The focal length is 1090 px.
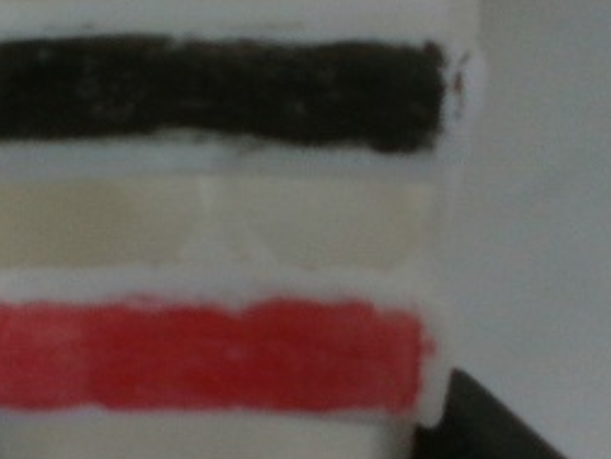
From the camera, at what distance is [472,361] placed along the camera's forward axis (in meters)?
0.171

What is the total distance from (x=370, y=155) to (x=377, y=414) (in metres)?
0.021

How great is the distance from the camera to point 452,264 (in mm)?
162

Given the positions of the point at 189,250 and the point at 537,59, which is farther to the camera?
the point at 537,59

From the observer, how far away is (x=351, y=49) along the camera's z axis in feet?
0.285

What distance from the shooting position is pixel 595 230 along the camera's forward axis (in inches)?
6.41

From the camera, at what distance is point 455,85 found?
0.471 feet

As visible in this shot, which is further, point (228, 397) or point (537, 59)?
point (537, 59)

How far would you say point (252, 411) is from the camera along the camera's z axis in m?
0.089

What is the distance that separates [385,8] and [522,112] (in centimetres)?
6.8

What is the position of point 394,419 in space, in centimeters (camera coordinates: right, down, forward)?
(0.7, 1.6, 9.7)

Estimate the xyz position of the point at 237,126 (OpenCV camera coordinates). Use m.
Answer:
(-0.005, -0.008, 0.086)

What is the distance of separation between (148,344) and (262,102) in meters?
0.021

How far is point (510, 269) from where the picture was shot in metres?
0.164

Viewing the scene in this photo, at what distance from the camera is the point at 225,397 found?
3.45 inches

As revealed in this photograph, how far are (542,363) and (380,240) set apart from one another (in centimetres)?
8.9

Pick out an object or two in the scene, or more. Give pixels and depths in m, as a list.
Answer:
- shoe [187,83]: 0.085 m
